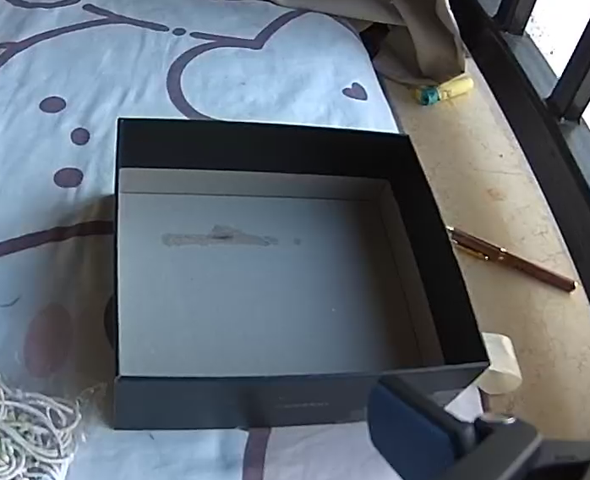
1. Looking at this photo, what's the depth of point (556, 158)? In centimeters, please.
Roughly 49 centimeters
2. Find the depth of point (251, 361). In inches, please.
Roughly 15 inches
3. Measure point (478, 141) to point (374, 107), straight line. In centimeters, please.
Roughly 15 centimeters
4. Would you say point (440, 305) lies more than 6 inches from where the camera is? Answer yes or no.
Yes
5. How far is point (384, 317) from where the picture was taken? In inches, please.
Roughly 16 inches
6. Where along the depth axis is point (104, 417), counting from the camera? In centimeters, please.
Roughly 33 centimeters
